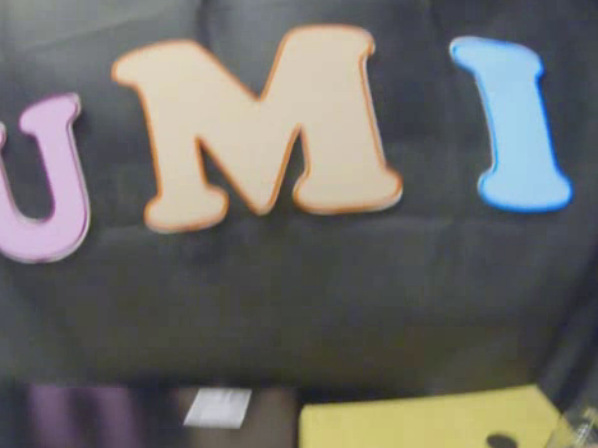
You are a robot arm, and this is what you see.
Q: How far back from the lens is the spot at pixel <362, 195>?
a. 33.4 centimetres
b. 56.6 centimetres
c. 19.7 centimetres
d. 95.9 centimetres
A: b
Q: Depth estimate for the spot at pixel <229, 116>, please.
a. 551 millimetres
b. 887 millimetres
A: a
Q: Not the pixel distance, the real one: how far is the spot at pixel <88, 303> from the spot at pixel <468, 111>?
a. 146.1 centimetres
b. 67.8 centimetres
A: b
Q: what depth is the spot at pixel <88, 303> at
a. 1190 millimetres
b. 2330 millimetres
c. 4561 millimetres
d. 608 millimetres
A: d
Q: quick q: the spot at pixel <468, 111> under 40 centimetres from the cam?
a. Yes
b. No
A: b
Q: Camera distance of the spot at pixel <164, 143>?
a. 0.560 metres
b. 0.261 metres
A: a
